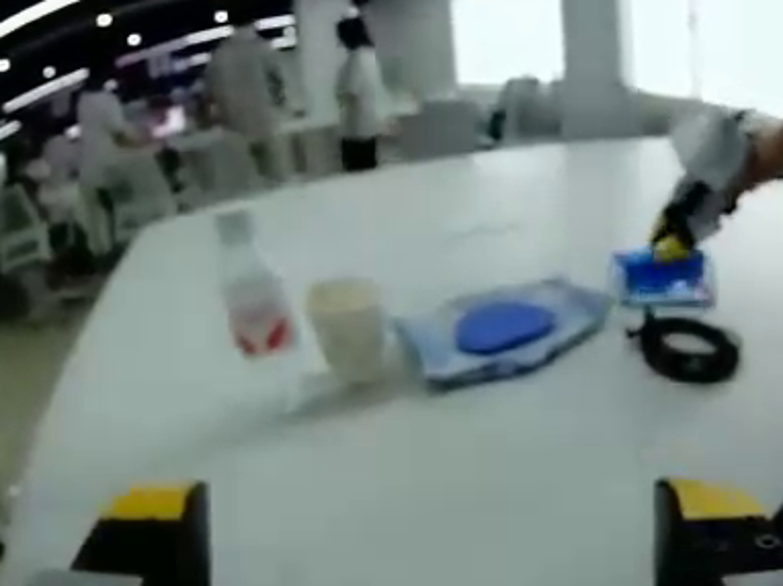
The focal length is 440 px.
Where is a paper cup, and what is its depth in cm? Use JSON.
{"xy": [349, 328], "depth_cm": 34.2}
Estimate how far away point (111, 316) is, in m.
0.54
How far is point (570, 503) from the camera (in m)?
0.25
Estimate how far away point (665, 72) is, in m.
2.24
